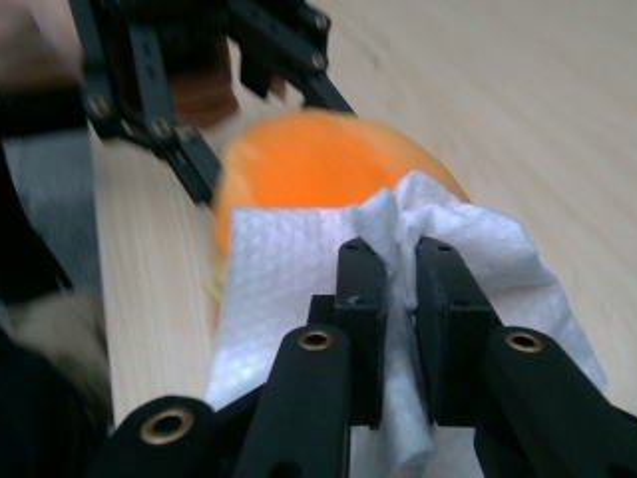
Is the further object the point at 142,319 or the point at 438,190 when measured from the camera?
the point at 142,319

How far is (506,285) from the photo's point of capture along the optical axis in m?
0.110

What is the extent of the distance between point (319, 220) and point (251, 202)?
30mm

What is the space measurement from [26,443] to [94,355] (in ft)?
0.294

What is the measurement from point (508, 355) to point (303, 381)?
0.098ft

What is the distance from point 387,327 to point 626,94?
14.18 inches

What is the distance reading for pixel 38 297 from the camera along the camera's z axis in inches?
19.60

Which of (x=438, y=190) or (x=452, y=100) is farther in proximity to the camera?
(x=452, y=100)

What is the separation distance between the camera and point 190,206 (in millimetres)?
310

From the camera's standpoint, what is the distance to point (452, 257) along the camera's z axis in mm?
89

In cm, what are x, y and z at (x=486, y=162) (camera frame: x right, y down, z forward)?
(12.0, -5.5, 30.0)

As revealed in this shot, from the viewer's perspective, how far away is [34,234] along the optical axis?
47.4 cm

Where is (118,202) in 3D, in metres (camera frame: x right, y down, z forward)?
(-0.144, -0.027, 0.323)

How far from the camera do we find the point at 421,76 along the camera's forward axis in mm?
380

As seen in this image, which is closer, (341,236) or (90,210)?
(341,236)

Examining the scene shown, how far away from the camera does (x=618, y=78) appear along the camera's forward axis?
344 millimetres

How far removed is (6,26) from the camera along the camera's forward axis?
255mm

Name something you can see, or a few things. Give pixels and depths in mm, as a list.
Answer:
- wipe (277, 269): 105 mm
- toy (317, 166): 135 mm
